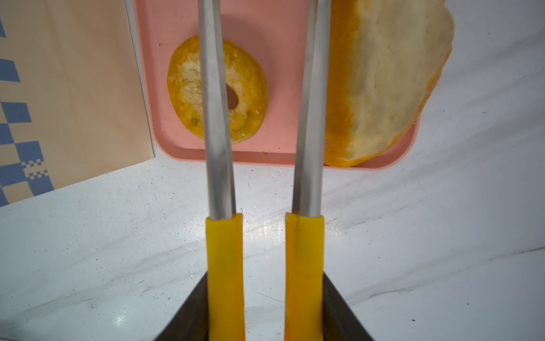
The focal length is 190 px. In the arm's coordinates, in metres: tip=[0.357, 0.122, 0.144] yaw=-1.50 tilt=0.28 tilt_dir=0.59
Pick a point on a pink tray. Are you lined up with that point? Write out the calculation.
Pink tray: pixel (265, 26)
Where the gripper would land: (282, 192)
Error right in the image ≈ -0.019 m
Error up in the image ≈ 0.155 m
Image right, in the arm's axes = (cos(yaw), sin(yaw)) = (cos(-1.50), sin(-1.50)) = (0.071, -0.997)
Image up, in the arm's axes = (-sin(yaw), cos(yaw)) = (0.997, 0.071)
Move = error right · image right + error up · image up = -0.019 · (0.071, -0.997) + 0.155 · (0.997, 0.071) = (0.153, 0.030) m
Goal = tip + move = (0.357, 0.122) + (0.153, 0.030) = (0.510, 0.152) m
Length of the move = √(0.153² + 0.030²) = 0.156 m
Lined up (within 0.02 m)? 0.156 ≥ 0.02, so no
